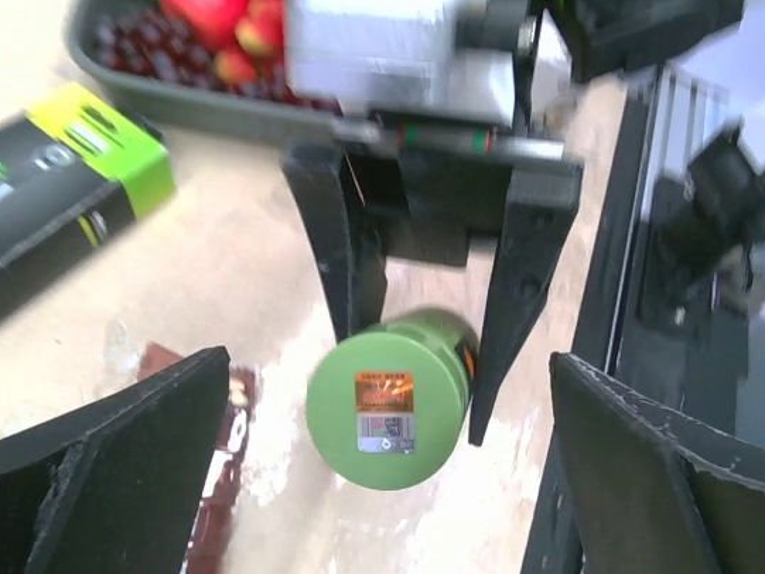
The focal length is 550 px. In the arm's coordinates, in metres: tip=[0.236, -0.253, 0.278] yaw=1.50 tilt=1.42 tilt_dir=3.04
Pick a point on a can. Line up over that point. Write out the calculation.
Can: at (388, 400)
Going straight down, the gripper lands at: (330, 521)
Error right in the image ≈ 0.007 m
Error up in the image ≈ 0.005 m
Image right, in the arm's axes = (cos(yaw), sin(yaw)) = (cos(1.50), sin(1.50)) = (0.071, 0.997)
Image up, in the arm's axes = (-sin(yaw), cos(yaw)) = (-0.997, 0.071)
Move = error right * image right + error up * image up = 0.007 * (0.071, 0.997) + 0.005 * (-0.997, 0.071) = (-0.004, 0.007) m
New position = tip + move = (0.236, -0.253) + (-0.004, 0.007) = (0.232, -0.246) m
Length of the move = sqrt((-0.004)^2 + 0.007^2) = 0.008 m
Lined up before the move (within 0.02 m)? 0.008 < 0.02, so yes
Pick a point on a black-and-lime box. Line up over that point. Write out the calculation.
Black-and-lime box: at (71, 171)
Going straight down, the gripper lands at: (330, 521)
Error right in the image ≈ -0.207 m
Error up in the image ≈ 0.215 m
Image right, in the arm's axes = (cos(yaw), sin(yaw)) = (cos(1.50), sin(1.50)) = (0.071, 0.997)
Image up, in the arm's axes = (-sin(yaw), cos(yaw)) = (-0.997, 0.071)
Move = error right * image right + error up * image up = -0.207 * (0.071, 0.997) + 0.215 * (-0.997, 0.071) = (-0.229, -0.191) m
New position = tip + move = (0.236, -0.253) + (-0.229, -0.191) = (0.007, -0.444) m
Length of the move = sqrt((-0.229)^2 + (-0.191)^2) = 0.298 m
Lined up before the move (within 0.02 m)? 0.298 >= 0.02, so no
